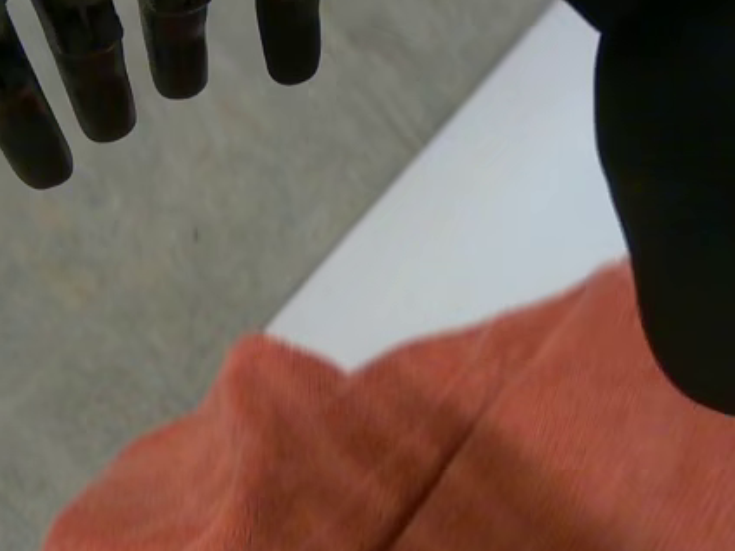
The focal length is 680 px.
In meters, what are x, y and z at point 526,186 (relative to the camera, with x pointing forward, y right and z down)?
(0.459, 0.102, -0.057)

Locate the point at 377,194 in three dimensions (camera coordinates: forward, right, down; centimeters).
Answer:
(64.3, 0.7, -7.4)

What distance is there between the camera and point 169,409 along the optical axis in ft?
1.886

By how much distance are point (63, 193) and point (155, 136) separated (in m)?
0.086

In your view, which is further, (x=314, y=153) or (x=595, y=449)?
(x=314, y=153)

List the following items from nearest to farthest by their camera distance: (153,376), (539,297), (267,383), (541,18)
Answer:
1. (267,383)
2. (539,297)
3. (153,376)
4. (541,18)

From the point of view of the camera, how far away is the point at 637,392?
229mm

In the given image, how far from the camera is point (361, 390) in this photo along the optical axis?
29.2 centimetres

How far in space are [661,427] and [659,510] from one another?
0.027m

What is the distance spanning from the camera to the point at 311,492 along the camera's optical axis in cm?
26.4

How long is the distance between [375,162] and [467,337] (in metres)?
0.363

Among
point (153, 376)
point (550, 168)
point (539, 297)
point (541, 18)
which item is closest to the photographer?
point (539, 297)

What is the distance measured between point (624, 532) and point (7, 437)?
0.488m

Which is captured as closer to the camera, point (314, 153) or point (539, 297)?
point (539, 297)

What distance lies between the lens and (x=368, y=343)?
45.1 centimetres

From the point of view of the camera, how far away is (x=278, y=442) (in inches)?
10.87

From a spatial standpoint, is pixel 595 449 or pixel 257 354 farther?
pixel 257 354

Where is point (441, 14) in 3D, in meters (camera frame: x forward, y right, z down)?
(0.655, 0.066, -0.238)

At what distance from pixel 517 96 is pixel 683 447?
0.427m

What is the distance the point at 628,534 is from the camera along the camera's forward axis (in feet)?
0.651

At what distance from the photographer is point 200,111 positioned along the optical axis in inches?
22.20

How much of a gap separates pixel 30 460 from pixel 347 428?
1.227 feet

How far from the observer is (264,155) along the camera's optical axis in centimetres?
59.2
